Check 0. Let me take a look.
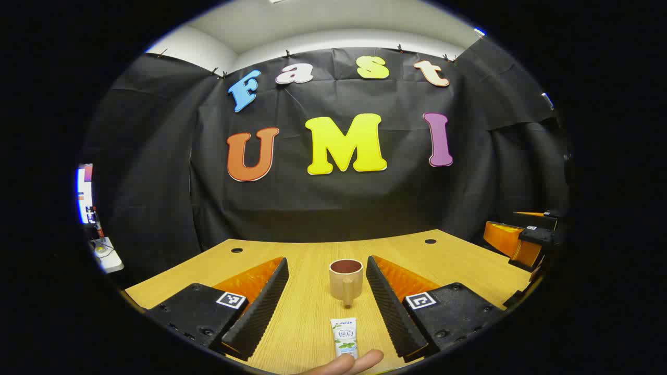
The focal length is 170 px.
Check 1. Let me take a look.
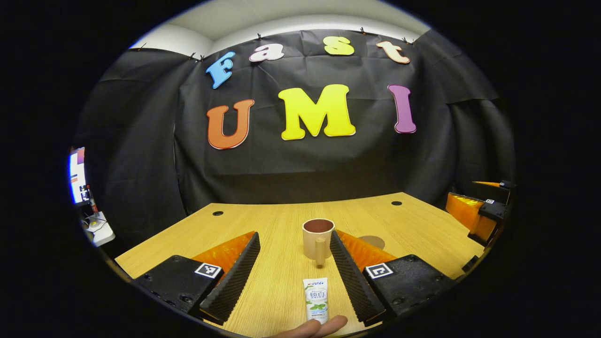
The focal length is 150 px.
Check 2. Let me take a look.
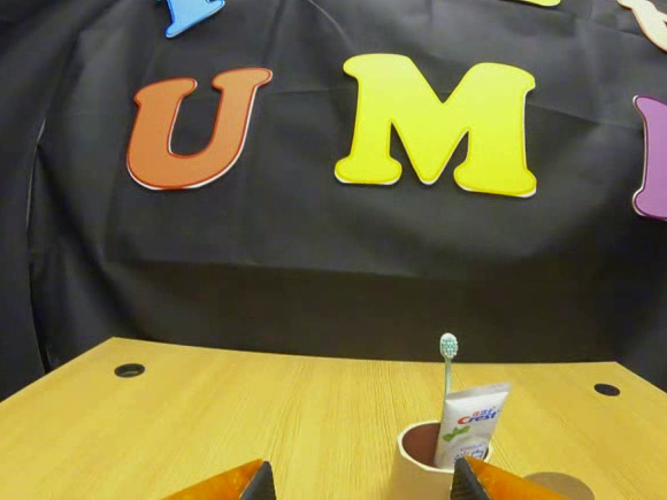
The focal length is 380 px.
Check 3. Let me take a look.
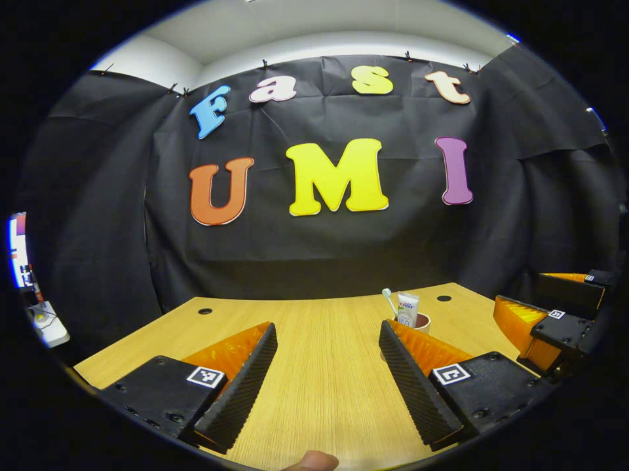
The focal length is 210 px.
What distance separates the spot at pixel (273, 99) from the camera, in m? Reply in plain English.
Roughly 0.585m.
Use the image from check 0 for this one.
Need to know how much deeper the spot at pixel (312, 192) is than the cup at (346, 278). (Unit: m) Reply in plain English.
0.427m farther.
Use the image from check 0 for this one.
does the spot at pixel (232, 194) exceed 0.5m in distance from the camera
Yes.
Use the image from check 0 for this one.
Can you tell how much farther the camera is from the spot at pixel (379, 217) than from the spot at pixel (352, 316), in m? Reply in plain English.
About 0.461m.
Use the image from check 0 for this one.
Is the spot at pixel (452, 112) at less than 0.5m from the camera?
No.
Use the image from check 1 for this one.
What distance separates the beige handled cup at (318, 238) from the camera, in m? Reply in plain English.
0.269m, roughly.
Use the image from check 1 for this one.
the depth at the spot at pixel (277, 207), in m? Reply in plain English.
Depth: 0.632m.
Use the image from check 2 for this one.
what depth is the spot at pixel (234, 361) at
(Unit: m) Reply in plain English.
About 0.550m.
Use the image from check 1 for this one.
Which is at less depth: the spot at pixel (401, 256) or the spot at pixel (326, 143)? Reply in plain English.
The closer one is the spot at pixel (401, 256).
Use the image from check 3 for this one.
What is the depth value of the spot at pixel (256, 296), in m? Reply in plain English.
Somewhere near 0.590m.
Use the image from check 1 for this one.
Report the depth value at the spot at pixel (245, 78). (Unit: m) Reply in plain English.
0.657m.
